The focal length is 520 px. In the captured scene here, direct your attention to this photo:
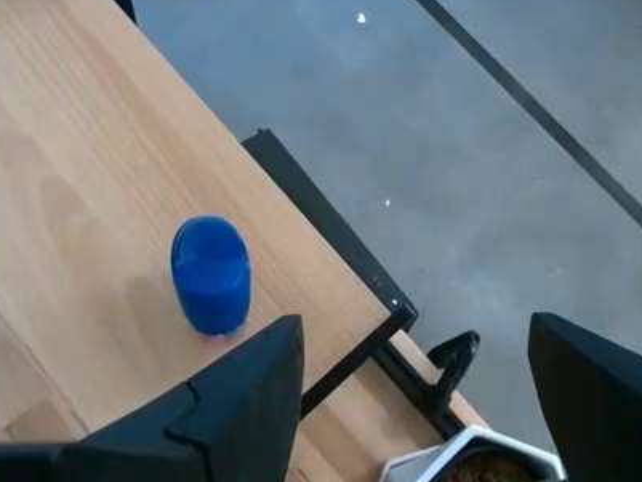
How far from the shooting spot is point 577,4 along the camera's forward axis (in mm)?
2074

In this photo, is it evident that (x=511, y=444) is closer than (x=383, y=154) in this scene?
Yes

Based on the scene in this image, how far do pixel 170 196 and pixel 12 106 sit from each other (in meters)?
0.131

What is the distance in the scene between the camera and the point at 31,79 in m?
0.405

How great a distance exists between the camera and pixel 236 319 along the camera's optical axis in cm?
28.9

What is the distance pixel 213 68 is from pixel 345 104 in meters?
0.416

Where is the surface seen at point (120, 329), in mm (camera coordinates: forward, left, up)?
(348, 128, -57)

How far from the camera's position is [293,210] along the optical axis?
400 mm

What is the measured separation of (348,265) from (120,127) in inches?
7.77

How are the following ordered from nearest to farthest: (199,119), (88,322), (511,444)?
(88,322) → (511,444) → (199,119)

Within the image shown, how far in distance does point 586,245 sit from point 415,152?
649 mm

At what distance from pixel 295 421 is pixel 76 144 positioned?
0.359 m

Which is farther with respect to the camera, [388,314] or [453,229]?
[453,229]

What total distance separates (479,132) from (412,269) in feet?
1.902

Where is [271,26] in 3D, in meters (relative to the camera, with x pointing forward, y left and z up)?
(1.727, 0.158, 0.704)

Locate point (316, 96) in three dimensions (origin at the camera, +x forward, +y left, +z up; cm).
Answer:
(165.4, 1.1, 45.6)

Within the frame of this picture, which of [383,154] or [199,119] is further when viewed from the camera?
[383,154]

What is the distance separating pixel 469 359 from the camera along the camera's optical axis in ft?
1.594

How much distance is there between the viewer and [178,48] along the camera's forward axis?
1.630 m

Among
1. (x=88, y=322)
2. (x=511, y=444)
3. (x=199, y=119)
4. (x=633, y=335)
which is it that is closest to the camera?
(x=88, y=322)

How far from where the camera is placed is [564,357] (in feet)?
0.279

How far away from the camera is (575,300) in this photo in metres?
1.548

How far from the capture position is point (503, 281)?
152.7cm
